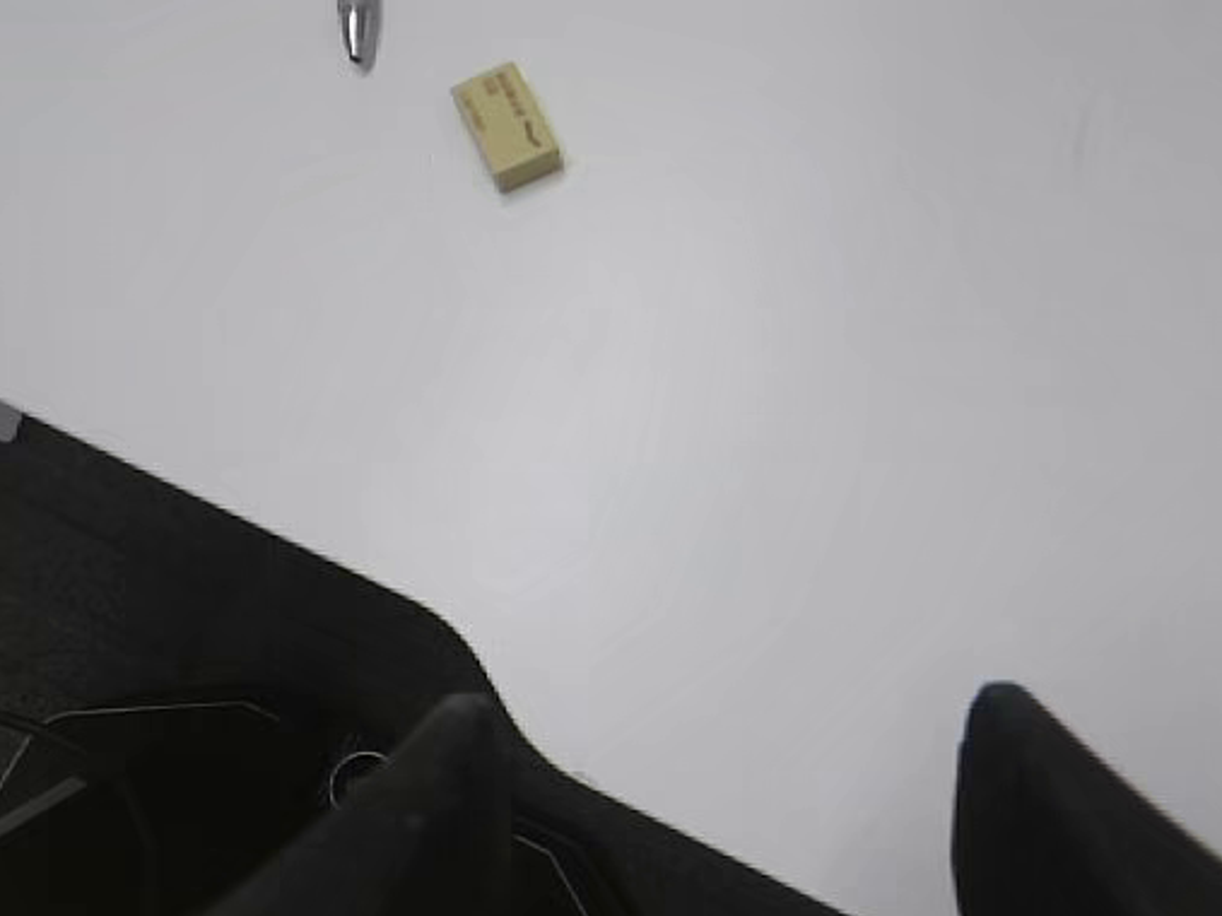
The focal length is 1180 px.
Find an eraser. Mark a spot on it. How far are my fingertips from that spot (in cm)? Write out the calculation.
Where the fingertips would meet: at (736, 781), depth ≈ 12.1 cm
Eraser: at (507, 126), depth ≈ 34.7 cm
Ahead = object depth - fingertip depth = 34.7 - 12.1 = 22.6 cm
Right of the fingertips ≈ -6.9 cm
Down from the fingertips ≈ -14.4 cm
Total distance = sqrt(ahead^2 + right^2 + down^2) = sqrt(22.6^2 + (-6.9)^2 + (-14.4)^2) = 27.7 cm
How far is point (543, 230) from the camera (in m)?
0.35
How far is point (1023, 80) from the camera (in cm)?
36.2
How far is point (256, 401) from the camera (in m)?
0.34
